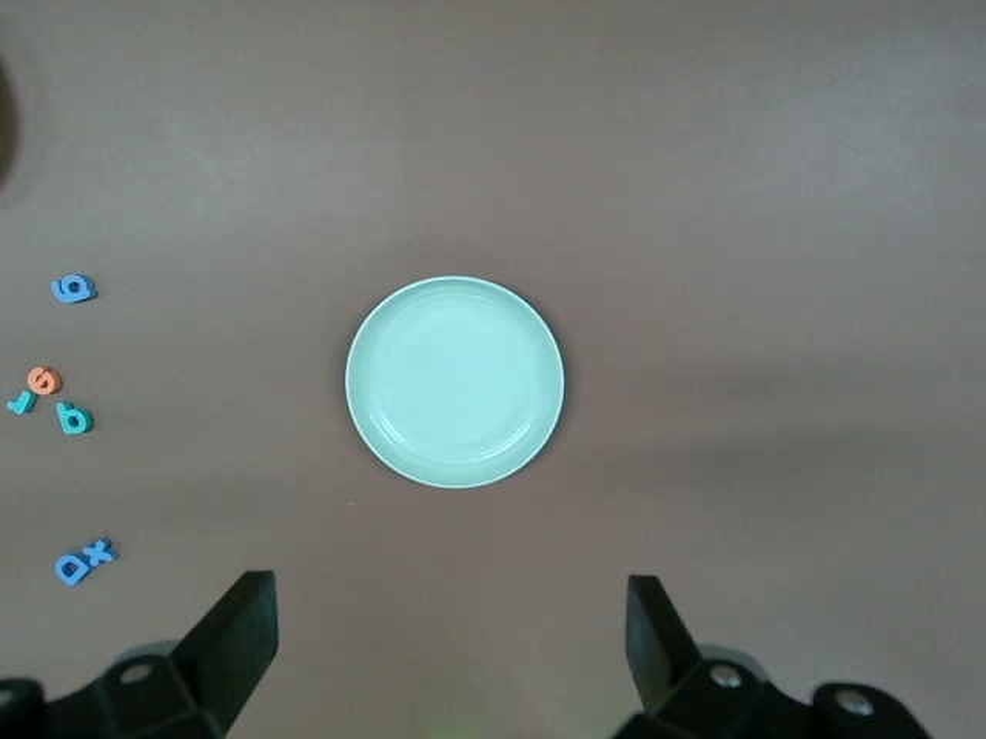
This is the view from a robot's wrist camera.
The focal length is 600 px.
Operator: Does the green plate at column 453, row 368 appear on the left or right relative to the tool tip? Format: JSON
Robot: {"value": "left"}
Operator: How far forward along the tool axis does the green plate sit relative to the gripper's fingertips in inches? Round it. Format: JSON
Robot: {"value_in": 16}
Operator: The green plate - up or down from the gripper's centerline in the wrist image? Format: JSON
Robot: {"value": "up"}
